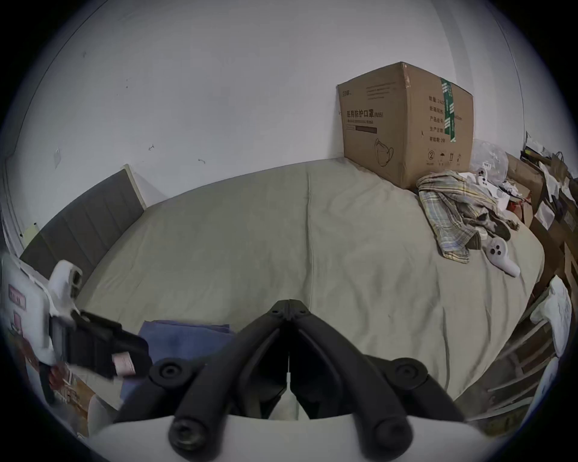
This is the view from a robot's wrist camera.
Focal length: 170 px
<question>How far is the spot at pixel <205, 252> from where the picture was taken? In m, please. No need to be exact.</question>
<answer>0.42m</answer>
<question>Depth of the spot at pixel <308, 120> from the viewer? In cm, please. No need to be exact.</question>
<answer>90cm</answer>
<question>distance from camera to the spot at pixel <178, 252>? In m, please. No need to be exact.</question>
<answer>0.44m</answer>
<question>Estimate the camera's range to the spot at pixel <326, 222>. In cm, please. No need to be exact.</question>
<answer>45cm</answer>
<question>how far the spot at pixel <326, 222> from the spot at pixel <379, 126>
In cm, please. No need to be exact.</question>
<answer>54cm</answer>
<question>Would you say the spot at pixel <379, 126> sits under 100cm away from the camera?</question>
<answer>yep</answer>
